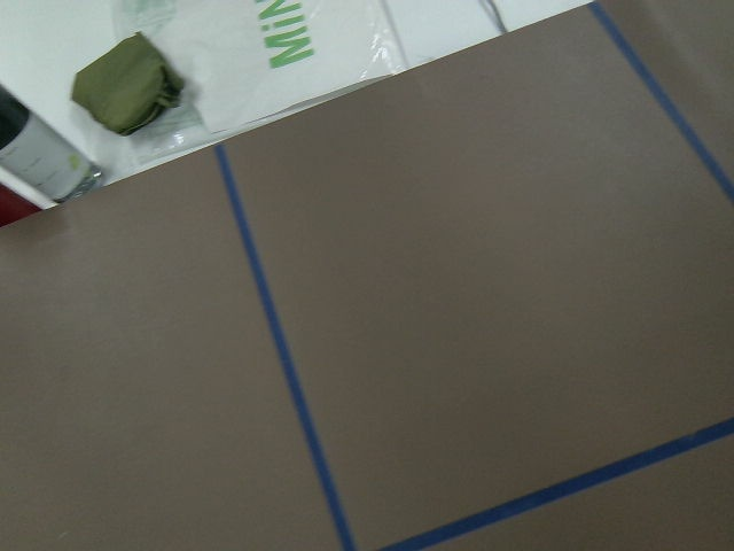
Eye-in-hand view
Tell me by how much point column 374, row 29 is farther from the camera than point column 7, row 303. Use m. Leave out the unit. Answer: 0.174
Given point column 168, row 154 and point column 151, row 284, return the one closer to the camera. Answer: point column 151, row 284
How far into the scene is point column 82, row 464, counting from the camera? Use m. Leave out the unit. Answer: 0.441
Point column 173, row 456 or point column 20, row 114: which one is farther away from the camera? Answer: point column 20, row 114
dist point column 82, row 464 to point column 374, row 29? Use m. Leave out the unit. Answer: 0.580
